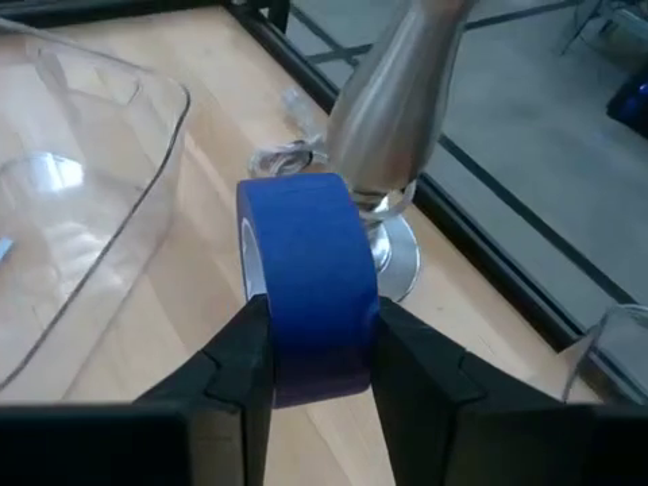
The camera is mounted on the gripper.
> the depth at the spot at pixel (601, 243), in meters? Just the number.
1.81
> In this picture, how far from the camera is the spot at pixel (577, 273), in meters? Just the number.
1.68
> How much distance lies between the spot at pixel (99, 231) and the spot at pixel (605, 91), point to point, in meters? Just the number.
2.99
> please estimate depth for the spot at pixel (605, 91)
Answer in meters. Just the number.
2.60
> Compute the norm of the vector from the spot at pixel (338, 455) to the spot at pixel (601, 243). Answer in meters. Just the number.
1.87
